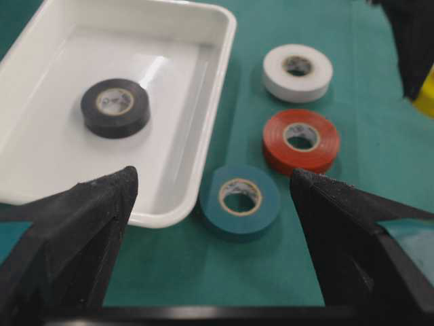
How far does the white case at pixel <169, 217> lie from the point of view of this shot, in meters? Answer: 0.330 meters
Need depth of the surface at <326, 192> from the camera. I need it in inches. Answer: 5.1 inches
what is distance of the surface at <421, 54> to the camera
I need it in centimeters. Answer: 27.1 centimeters
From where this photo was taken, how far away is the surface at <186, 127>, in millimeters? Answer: 438 millimeters
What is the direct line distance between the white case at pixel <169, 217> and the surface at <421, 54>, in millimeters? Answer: 206 millimeters
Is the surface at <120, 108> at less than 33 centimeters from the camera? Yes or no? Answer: no
